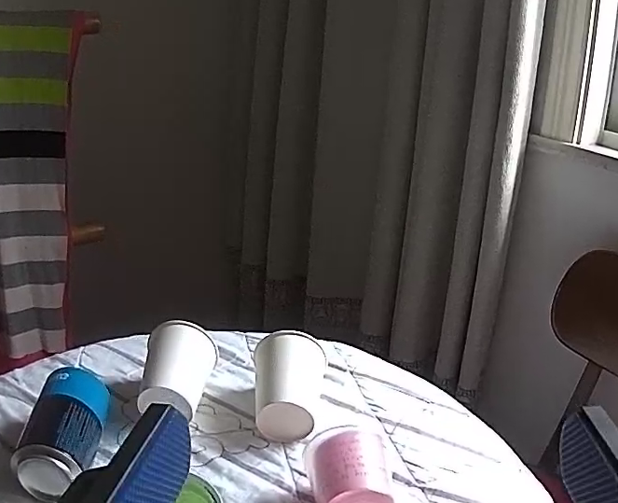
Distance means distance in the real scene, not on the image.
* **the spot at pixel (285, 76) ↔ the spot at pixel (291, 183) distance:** 24.4 cm.
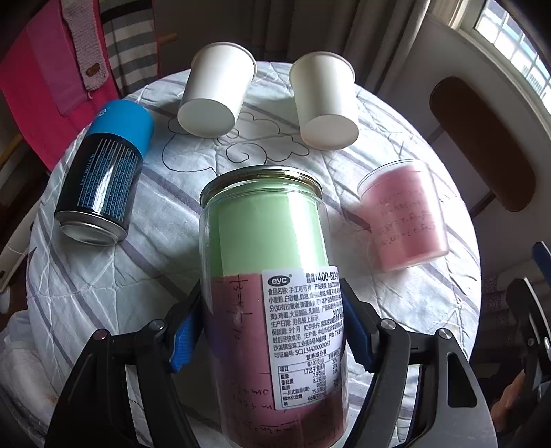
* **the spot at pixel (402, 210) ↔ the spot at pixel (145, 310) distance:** 18.2 cm.
